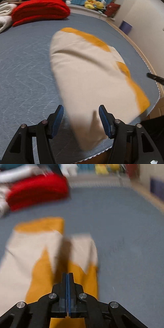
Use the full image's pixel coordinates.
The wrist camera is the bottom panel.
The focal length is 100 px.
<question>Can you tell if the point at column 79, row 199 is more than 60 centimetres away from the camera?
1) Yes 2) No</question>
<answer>1</answer>
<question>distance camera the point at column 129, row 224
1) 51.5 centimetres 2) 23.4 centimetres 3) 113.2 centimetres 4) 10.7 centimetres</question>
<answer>1</answer>
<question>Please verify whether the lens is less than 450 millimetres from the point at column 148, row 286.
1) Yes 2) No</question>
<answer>1</answer>
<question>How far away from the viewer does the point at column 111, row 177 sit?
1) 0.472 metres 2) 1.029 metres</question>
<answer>2</answer>
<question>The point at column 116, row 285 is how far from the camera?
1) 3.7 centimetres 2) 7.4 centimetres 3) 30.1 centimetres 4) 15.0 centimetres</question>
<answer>3</answer>
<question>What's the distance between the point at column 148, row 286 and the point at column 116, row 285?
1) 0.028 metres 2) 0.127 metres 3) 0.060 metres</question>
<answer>2</answer>
